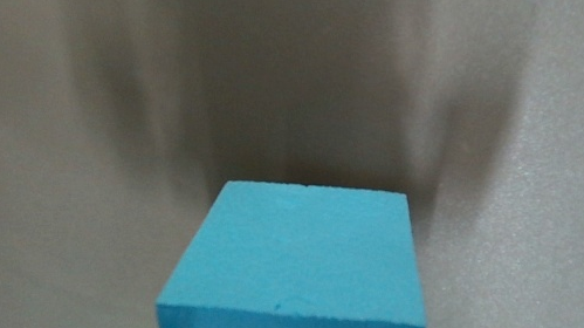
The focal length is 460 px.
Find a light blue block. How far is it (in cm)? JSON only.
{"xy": [292, 318], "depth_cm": 9.6}
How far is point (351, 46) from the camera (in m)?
0.134
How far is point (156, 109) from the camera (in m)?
0.155
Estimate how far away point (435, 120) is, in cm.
13.9
